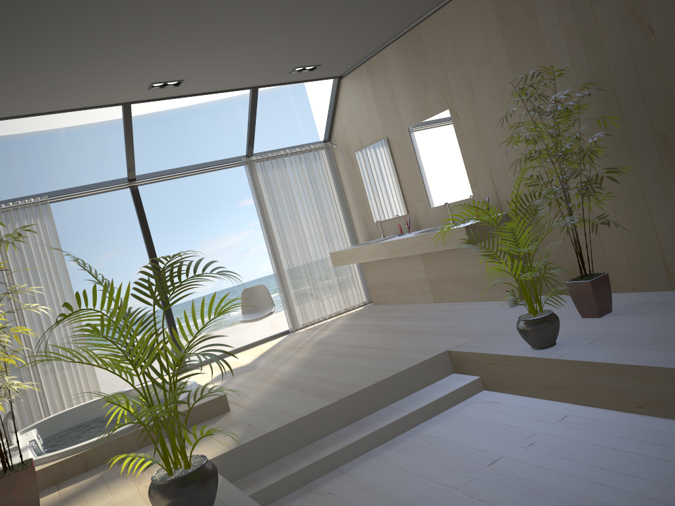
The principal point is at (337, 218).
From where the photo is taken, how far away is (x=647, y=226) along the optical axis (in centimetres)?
413

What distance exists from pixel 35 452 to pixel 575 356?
3912 mm

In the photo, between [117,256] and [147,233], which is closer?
[147,233]

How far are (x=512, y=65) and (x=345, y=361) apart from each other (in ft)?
9.08

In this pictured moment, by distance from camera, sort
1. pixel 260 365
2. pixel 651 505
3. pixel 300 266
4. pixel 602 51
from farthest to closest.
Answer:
pixel 300 266 > pixel 260 365 > pixel 602 51 > pixel 651 505

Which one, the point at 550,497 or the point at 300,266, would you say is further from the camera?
the point at 300,266

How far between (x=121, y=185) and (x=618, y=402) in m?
4.91

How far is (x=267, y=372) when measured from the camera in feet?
16.6

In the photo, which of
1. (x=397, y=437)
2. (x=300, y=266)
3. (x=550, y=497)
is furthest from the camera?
(x=300, y=266)

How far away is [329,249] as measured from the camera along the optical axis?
7.09 metres

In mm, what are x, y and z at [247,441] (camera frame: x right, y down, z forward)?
(-522, 1299, 3386)

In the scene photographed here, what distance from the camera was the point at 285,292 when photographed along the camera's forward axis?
6719 mm

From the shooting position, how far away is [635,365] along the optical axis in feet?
9.56

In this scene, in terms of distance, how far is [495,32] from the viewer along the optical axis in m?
4.86

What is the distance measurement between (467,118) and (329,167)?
7.61 ft

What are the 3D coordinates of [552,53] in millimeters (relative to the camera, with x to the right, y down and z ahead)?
(1638, -1260, 4454)

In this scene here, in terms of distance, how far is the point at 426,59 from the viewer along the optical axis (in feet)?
18.4

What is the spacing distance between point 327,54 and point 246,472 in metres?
4.03

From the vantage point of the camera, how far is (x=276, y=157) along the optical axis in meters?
6.95

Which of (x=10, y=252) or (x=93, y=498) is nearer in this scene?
(x=93, y=498)

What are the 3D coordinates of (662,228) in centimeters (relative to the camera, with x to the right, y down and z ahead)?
(225, 7, 404)

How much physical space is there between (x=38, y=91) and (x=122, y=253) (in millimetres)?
11780

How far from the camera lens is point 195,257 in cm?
1648
